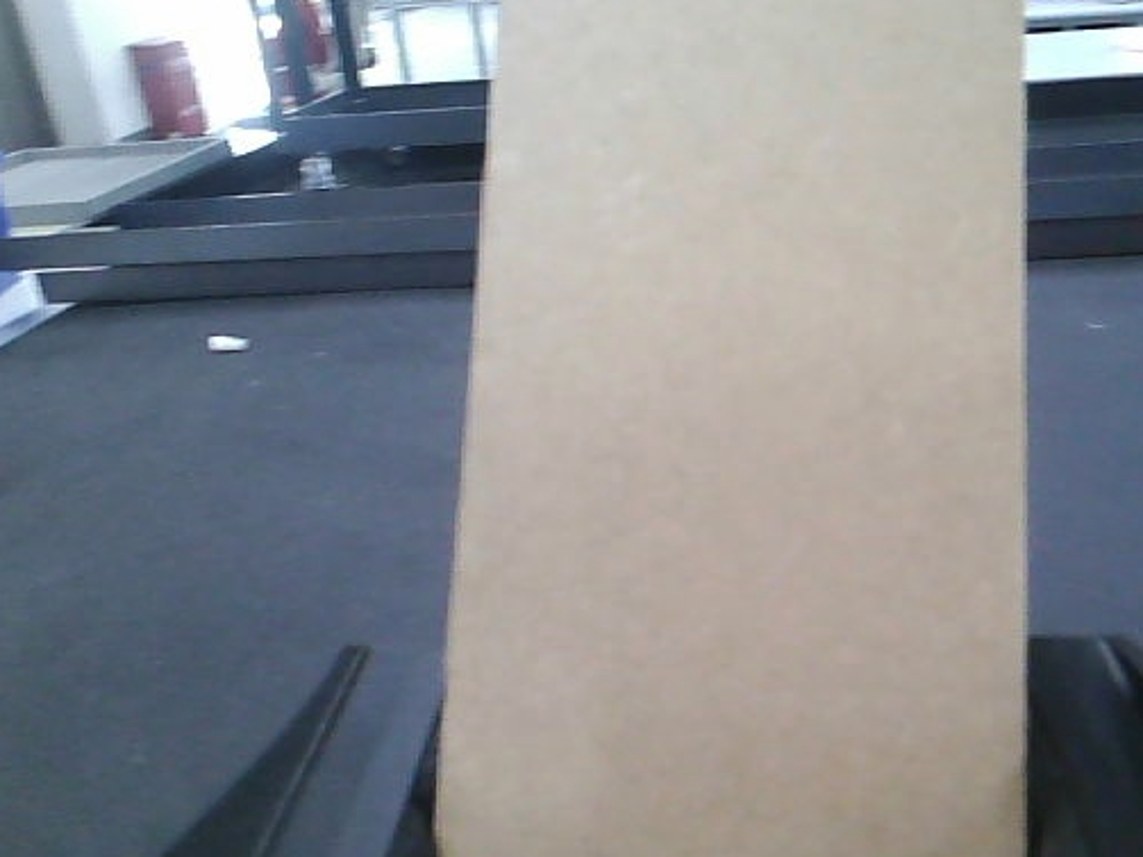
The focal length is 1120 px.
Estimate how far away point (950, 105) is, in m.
0.098
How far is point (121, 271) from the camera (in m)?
1.213
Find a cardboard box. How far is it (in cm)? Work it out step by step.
Location: (735, 469)
Endpoints: (464, 445), (1025, 445)
Span in the image = 1025 − 464 = 561 px
True span ≈ 4.8 cm
Distance from the camera = focal length × true span ÷ span in the image = 1120 × 4.8 ÷ 561 = 9.6 cm
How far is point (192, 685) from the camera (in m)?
0.612
